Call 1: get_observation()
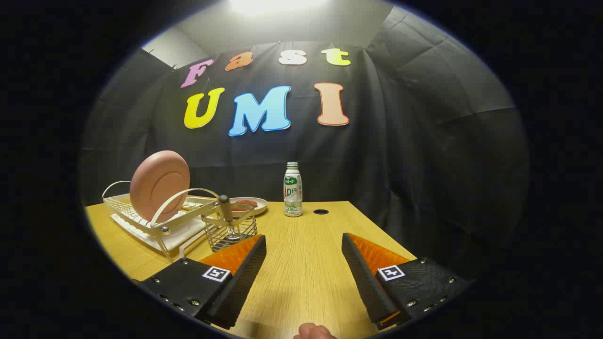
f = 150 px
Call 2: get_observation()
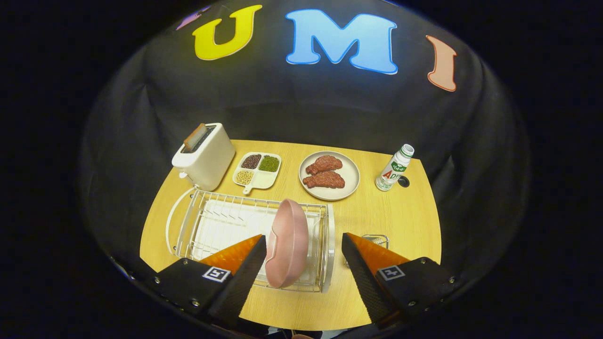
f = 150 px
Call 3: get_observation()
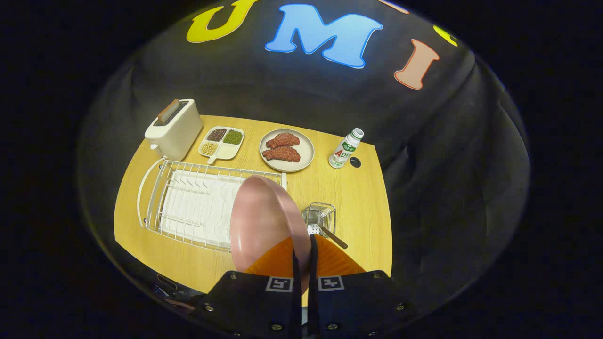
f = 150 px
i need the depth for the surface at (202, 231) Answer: ~0.335 m.
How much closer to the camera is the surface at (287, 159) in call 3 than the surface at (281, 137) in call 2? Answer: 0.099 m.
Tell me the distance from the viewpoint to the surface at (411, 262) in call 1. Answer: ~0.065 m.
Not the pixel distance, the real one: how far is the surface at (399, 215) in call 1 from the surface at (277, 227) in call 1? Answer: ~0.595 m.
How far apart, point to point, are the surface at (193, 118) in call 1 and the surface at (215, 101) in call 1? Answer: ~0.180 m.
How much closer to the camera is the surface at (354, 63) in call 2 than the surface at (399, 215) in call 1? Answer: 0.316 m.
